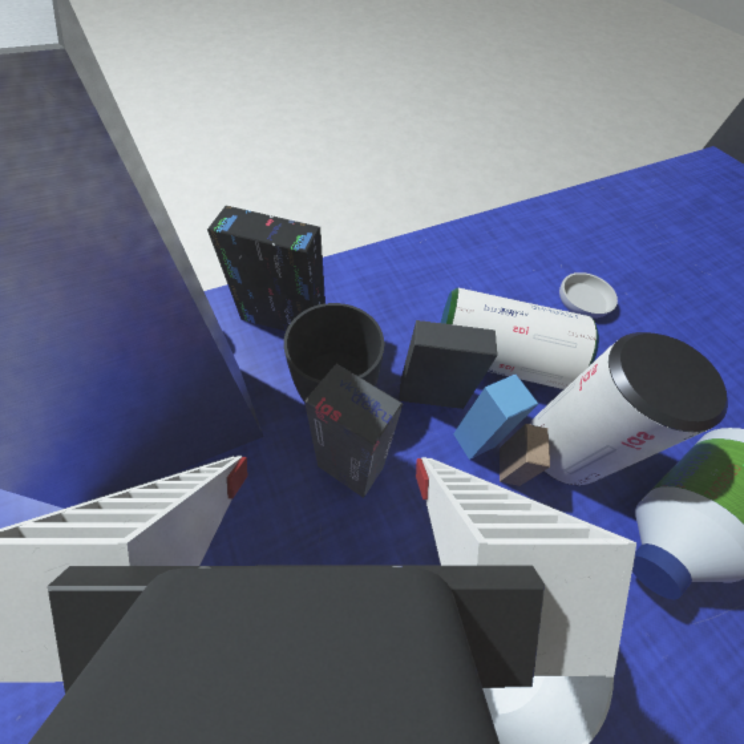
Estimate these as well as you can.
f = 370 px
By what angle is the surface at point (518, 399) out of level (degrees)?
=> 0
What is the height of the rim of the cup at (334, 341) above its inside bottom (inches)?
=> 2.4
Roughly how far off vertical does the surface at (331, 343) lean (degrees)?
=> 6
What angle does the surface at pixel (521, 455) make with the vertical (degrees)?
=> 2
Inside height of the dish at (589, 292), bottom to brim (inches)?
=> 0.4
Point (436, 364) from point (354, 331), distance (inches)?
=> 3.2
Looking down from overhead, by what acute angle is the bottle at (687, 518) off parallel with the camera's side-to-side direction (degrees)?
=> 35
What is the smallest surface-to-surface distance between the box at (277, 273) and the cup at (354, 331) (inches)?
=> 0.7
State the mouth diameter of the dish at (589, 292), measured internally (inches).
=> 2.1
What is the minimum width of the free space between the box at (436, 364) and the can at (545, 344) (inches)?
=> 0.3
